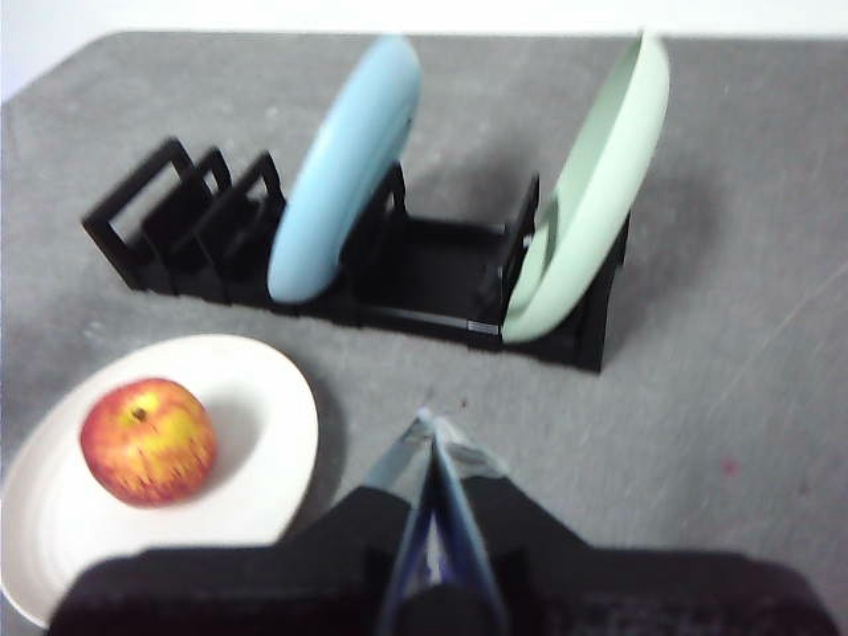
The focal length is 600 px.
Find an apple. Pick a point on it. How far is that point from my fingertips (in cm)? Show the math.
Where the fingertips would meet: at (433, 431), depth ~ 13.4 cm
Apple: at (147, 440), depth ~ 33.2 cm
Forward = object depth - fingertip depth = 33.2 - 13.4 = 19.8 cm
Right of the fingertips ~ -15.8 cm
Down from the fingertips ~ 4.3 cm
Total distance = sqrt(forward**2 + right**2 + down**2) = sqrt(19.8**2 + (-15.8)**2 + 4.3**2) = 25.7 cm
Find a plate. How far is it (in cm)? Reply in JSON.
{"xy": [265, 398], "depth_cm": 41.7}
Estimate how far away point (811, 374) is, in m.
0.38
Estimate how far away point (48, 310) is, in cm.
52.5
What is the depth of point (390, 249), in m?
0.49
